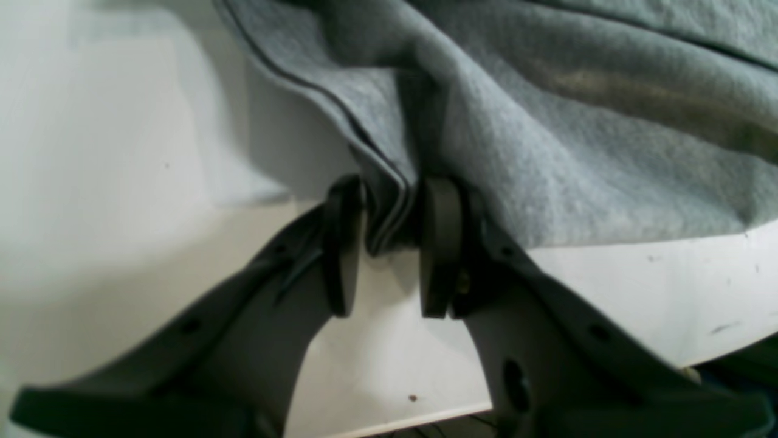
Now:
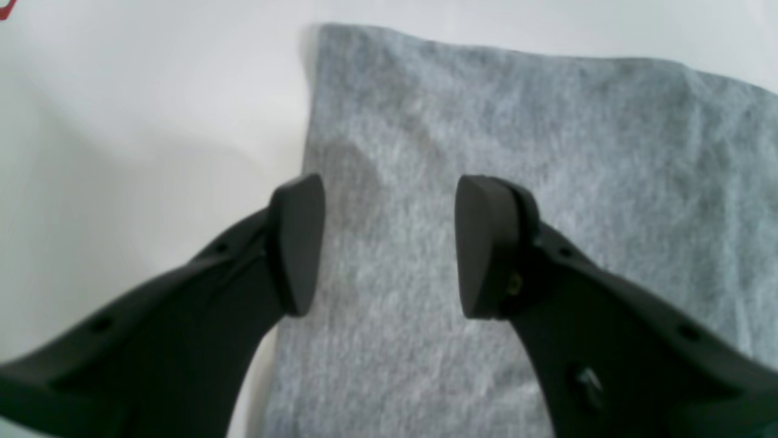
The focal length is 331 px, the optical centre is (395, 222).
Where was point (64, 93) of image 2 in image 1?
out of view
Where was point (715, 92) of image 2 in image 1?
out of view
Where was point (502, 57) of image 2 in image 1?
out of view
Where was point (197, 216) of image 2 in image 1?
out of view
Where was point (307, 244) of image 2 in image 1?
on the gripper
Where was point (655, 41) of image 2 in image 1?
out of view
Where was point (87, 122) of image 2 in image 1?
out of view
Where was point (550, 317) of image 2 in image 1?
on the gripper
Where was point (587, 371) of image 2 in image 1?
on the gripper
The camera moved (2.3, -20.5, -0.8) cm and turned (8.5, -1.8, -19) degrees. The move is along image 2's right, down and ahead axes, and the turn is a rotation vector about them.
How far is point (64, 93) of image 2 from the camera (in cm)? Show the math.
Same point in image 1: out of view, so can't triangulate
Estimated depth ~ 16.8 cm
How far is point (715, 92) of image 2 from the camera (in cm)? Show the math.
Same point in image 1: out of view, so can't triangulate
Estimated depth ~ 16.1 cm
